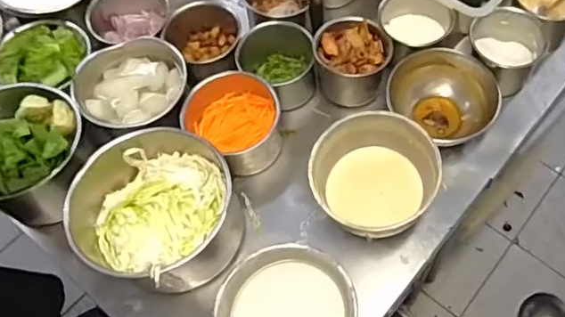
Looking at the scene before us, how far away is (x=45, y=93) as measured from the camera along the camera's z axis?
769mm

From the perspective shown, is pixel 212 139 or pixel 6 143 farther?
pixel 212 139

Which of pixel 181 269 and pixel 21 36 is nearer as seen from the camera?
pixel 181 269

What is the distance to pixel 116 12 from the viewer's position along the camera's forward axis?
0.921m

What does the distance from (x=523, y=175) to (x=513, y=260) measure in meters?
0.294

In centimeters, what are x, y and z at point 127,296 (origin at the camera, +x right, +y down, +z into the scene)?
(-20.0, 18.7, 73.4)

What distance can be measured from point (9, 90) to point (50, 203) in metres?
0.166

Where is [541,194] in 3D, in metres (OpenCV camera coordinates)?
(0.883, 0.124, 1.617)

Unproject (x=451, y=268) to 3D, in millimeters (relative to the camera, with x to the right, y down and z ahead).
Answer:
(540, 352, 1553)

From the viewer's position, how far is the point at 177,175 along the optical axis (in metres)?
0.741

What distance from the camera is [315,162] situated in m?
0.702

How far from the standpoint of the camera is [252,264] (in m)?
0.684

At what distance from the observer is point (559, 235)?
60.23 inches

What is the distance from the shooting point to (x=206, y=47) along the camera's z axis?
92.8 centimetres

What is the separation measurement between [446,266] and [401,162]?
0.942 metres

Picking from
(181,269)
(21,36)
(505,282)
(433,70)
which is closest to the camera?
(181,269)

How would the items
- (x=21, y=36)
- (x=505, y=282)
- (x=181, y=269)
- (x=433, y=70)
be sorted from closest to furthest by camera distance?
(x=181, y=269) < (x=433, y=70) < (x=21, y=36) < (x=505, y=282)

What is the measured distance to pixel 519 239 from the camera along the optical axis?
1.551 meters

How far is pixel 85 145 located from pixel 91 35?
204mm

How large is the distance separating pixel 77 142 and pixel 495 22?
666mm

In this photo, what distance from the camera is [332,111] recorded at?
85.7cm

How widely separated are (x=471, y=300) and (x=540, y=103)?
0.911m

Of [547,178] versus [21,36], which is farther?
[547,178]
